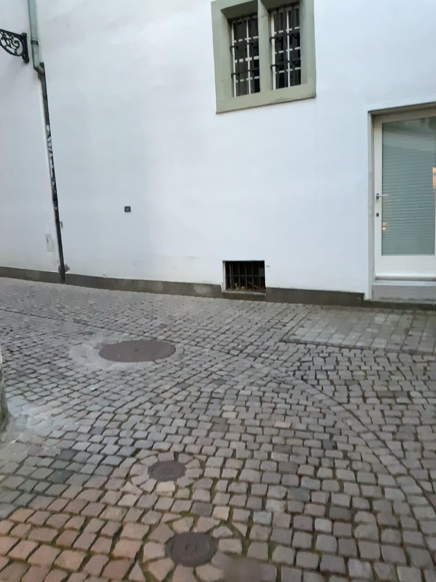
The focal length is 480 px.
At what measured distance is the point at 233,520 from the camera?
2.12 m

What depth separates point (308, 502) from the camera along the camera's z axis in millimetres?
2252

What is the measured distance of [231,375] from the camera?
3.97m

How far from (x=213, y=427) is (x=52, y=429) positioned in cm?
99

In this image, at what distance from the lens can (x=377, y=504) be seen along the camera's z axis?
88.0 inches

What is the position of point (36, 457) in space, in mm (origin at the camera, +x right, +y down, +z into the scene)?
(-997, 950, 2670)

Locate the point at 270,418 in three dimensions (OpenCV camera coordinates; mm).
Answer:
(346, 870, 3152)

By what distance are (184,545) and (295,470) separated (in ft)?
2.57

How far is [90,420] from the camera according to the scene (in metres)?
3.11

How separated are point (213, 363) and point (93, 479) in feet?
6.35

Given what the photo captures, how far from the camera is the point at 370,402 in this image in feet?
10.9

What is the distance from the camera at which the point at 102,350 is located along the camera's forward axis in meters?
4.63

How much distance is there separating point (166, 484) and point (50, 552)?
0.63 metres

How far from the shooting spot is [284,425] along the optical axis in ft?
10.0

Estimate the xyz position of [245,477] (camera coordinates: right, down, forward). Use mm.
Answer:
(143, 978, 2459)

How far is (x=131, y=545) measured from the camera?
1.97m
